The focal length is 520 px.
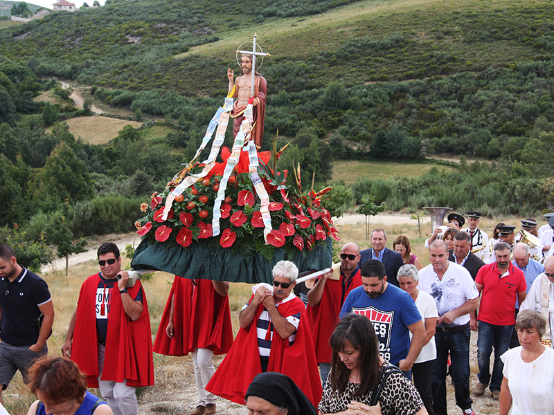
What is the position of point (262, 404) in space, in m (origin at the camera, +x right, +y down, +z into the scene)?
(-0.08, 1.13, 2.99)

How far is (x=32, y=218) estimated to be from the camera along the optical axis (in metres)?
27.0

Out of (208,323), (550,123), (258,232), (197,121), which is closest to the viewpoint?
(258,232)

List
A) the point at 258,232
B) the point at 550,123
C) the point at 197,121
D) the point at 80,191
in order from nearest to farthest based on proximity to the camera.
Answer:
the point at 258,232 → the point at 80,191 → the point at 550,123 → the point at 197,121

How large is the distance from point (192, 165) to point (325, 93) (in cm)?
5679

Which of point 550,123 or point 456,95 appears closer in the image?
point 550,123

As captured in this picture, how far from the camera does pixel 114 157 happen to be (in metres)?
52.1

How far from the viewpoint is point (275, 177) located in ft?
17.6

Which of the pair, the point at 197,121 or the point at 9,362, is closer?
the point at 9,362

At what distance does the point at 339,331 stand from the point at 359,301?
1.54m

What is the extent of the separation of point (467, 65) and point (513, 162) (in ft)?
99.2

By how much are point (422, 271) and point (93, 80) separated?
80735 millimetres

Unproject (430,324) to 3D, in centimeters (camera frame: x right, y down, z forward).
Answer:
(155, 118, 528)

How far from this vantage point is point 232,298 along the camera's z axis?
503 inches

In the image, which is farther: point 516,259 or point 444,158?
point 444,158

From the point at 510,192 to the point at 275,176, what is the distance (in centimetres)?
2683

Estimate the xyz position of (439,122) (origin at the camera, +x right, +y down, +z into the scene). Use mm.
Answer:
(16835, -8866, 54312)

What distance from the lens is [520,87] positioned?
5534 centimetres

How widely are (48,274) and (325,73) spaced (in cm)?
5527

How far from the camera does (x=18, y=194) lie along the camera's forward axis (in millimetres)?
27688

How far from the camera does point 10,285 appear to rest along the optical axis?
5.39 metres

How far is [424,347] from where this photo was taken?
17.4ft

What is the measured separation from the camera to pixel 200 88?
69.5 meters
